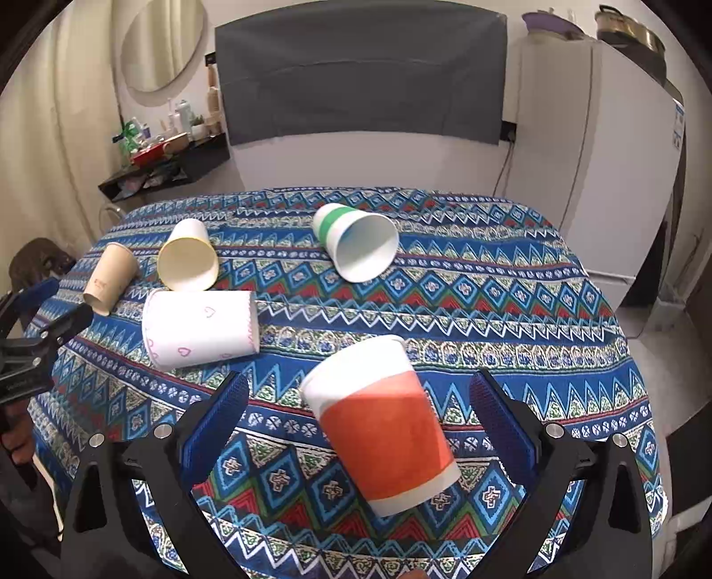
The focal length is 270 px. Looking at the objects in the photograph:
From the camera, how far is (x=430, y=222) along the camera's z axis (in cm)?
38.8

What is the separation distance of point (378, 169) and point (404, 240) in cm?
83.5

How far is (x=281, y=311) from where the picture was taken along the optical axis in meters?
0.264

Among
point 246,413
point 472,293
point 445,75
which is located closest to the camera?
point 246,413

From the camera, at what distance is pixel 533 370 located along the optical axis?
0.203 metres

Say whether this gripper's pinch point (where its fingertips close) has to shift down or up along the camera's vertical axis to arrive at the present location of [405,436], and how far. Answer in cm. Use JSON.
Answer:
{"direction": "down", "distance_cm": 3.2}

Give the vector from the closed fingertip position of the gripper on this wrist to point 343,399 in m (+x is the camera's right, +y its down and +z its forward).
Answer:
(-0.007, 0.017, 0.006)

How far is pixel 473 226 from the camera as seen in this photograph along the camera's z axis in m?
0.374

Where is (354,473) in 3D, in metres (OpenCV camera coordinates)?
(0.000, 0.095, 0.125)

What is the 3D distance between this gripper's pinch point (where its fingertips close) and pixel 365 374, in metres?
0.011

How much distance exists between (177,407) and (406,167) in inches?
44.02

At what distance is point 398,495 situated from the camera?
105mm

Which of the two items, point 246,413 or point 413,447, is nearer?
point 413,447

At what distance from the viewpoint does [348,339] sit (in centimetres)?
24.0

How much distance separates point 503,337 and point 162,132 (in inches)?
59.70

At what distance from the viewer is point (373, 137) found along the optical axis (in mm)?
959

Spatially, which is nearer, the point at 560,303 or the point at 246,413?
the point at 246,413

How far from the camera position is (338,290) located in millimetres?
287

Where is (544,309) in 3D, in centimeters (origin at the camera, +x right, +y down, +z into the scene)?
(21.4, 1.5, 25.5)

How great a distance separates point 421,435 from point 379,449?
0.022 m

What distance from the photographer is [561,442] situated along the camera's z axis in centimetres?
5.4

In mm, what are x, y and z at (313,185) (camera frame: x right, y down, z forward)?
(-183, -492, 1136)

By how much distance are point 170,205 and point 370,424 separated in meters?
0.650

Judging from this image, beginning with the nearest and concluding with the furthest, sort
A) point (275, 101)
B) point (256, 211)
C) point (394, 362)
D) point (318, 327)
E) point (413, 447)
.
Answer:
point (413, 447) → point (394, 362) → point (318, 327) → point (256, 211) → point (275, 101)

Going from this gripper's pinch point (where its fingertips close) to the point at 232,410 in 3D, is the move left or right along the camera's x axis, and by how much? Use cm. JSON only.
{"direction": "left", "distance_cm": 4.8}

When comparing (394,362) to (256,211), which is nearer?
(394,362)

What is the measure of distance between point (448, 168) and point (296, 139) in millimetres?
646
